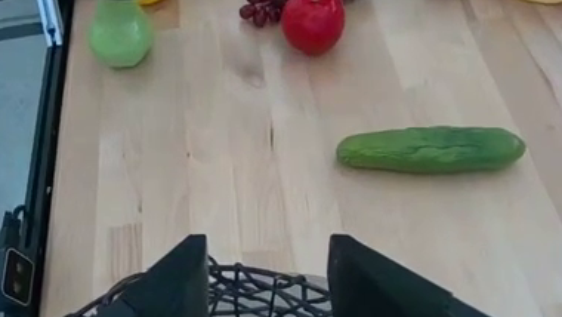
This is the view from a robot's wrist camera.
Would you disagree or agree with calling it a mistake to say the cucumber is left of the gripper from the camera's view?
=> agree
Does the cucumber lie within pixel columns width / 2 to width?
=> yes
